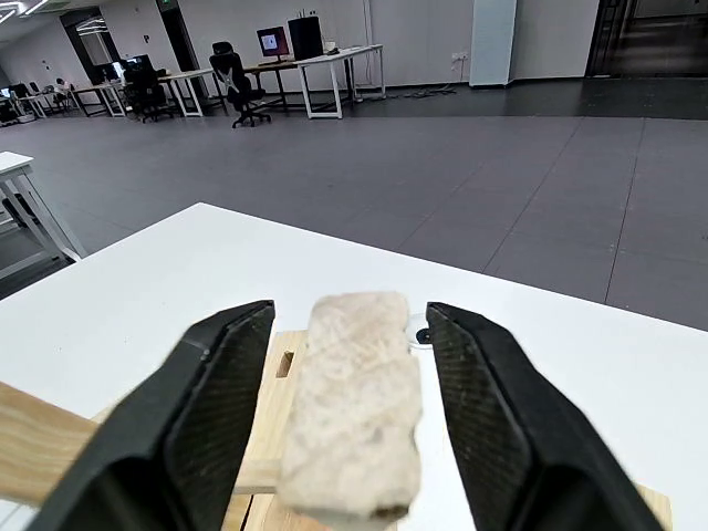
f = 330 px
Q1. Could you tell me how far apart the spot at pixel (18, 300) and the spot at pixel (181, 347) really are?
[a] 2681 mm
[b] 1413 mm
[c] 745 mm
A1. [c] 745 mm

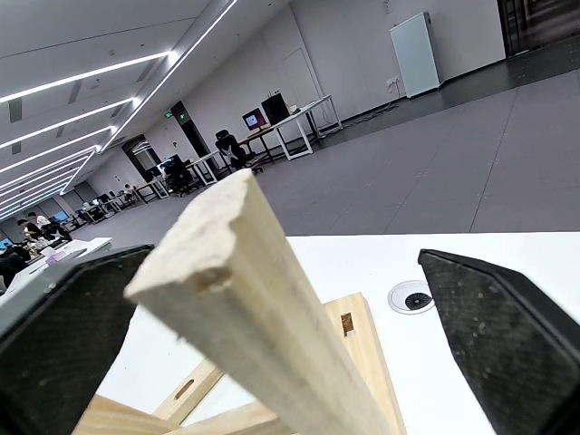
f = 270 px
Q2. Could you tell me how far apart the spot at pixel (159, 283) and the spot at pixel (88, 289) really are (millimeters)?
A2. 16 mm

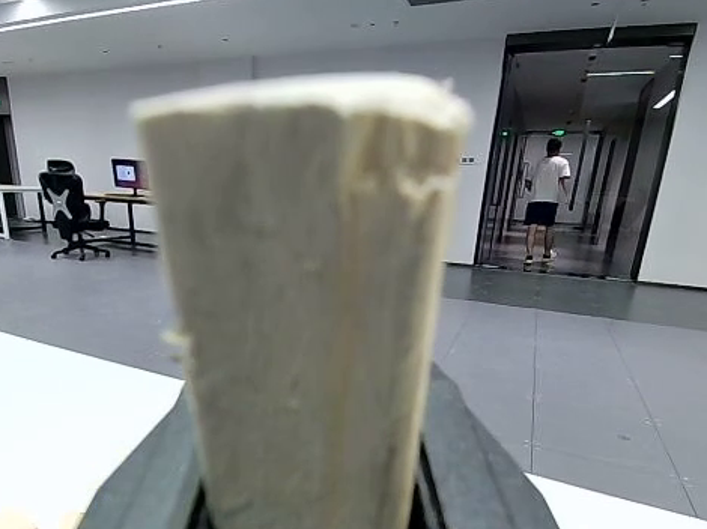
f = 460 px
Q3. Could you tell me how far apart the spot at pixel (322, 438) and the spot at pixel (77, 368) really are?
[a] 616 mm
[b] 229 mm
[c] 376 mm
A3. [a] 616 mm

